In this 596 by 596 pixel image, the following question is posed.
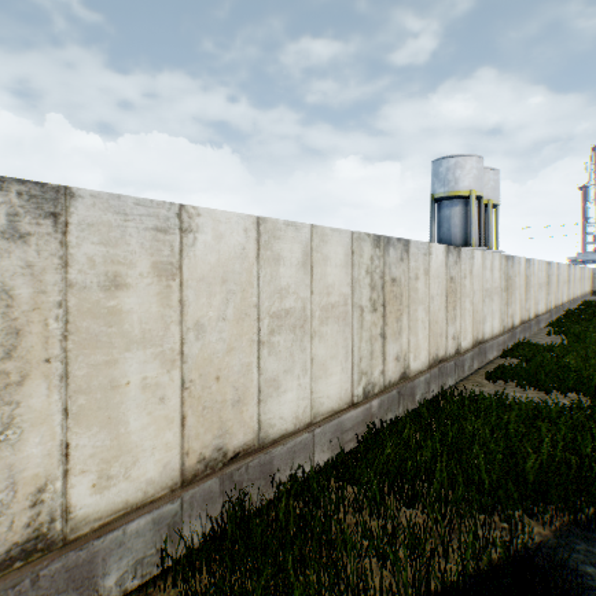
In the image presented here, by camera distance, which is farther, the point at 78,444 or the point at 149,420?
the point at 149,420

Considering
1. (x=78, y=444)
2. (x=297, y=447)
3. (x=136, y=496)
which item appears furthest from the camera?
(x=297, y=447)

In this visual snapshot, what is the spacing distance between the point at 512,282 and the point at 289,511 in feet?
52.9

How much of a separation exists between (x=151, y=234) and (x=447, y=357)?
30.7 ft

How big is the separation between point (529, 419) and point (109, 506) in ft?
24.4

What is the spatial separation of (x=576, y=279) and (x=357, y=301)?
134ft

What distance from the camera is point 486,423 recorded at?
8492 millimetres

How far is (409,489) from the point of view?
19.9 feet

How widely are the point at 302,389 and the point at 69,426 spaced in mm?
3391

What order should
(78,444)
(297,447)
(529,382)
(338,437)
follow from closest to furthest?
(78,444), (297,447), (338,437), (529,382)

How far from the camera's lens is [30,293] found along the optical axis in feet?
10.8

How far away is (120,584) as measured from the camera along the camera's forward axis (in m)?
4.04

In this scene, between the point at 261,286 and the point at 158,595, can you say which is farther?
the point at 261,286

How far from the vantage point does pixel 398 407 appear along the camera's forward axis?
908cm

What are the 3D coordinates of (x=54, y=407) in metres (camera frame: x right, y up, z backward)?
(-1.97, -0.88, -3.49)

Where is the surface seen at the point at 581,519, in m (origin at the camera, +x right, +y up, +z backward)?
(3.53, -2.75, -5.90)

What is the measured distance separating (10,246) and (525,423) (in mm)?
8219

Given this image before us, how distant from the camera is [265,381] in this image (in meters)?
5.68

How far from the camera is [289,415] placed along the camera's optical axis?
6.12m

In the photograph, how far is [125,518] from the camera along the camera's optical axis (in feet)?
13.4

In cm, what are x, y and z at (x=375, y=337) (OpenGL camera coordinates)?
(141, -70, -823)

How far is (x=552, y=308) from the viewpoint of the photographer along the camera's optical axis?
2821 centimetres

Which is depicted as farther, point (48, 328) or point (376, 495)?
point (376, 495)
